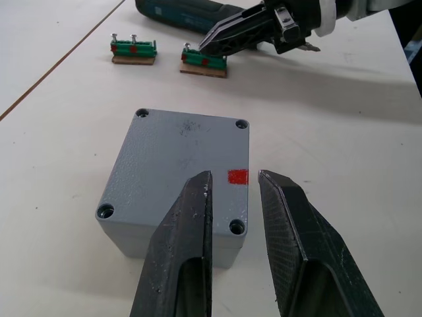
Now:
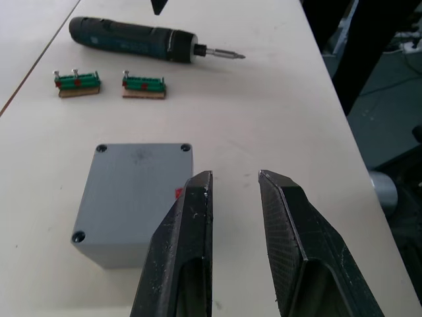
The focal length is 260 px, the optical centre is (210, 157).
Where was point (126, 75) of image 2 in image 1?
[187, 48]
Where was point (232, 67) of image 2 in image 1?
[302, 60]
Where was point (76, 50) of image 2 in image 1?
[138, 20]
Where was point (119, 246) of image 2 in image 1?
[151, 232]
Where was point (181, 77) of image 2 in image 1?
[244, 62]
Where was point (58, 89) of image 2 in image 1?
[112, 53]
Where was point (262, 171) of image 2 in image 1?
on the gripper
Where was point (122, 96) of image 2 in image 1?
[180, 70]
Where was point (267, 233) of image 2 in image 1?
on the gripper
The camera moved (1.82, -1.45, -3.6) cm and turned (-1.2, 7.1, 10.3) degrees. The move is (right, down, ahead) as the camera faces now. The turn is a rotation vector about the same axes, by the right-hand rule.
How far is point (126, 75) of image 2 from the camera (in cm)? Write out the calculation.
Match in image 1: (187, 48)
Lens distortion: small
Corrected for the turn = (187, 48) rotated by (1.2, -7.1, -10.3) degrees = (133, 48)
Shift in y = 48 - 75 = -27 px
Pixels from centre = 48 - 157 = -109 px
Depth = (focal length * move down - pixels from centre * move ahead) / shift = (260 * (-1.45) - (-109) * (-3.6)) / (-27) = (-377 - 392.4) / (-27) = -769.4 / (-27) = 28.5 cm
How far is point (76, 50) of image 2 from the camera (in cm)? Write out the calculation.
Match in image 1: (138, 20)
Lens distortion: small
Corrected for the turn = (138, 20) rotated by (1.2, -7.1, -10.3) degrees = (75, 25)
Shift in y = 25 - 50 = -25 px
Pixels from centre = 25 - 157 = -132 px
Depth = (focal length * move down - pixels from centre * move ahead) / shift = (260 * (-1.45) - (-132) * (-3.6)) / (-25) = (-377 - 475.2) / (-25) = -852.2 / (-25) = 34.1 cm
